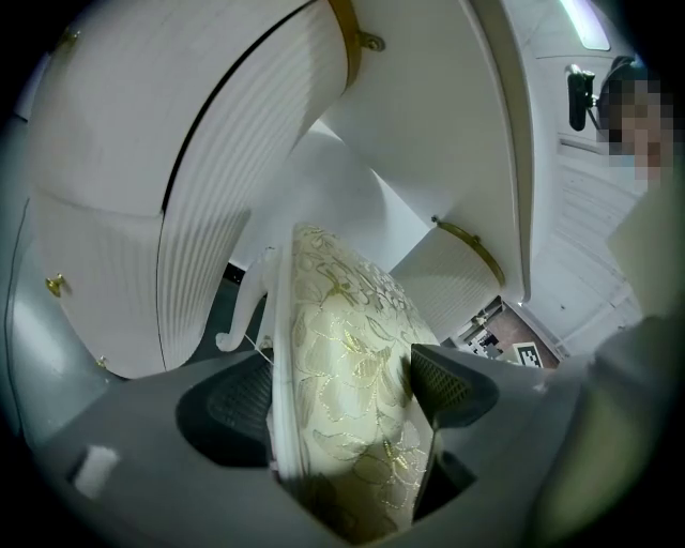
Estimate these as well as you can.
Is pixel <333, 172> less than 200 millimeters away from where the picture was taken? nope
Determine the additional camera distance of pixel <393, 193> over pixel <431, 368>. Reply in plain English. 438 millimeters.
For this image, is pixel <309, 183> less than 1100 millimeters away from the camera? yep
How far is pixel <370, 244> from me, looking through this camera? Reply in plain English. Pixel <370, 244> sits about 586 millimeters away.
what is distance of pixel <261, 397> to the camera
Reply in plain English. Maybe 63 millimeters.
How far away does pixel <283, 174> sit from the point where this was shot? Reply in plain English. Somewhere near 436 millimeters.
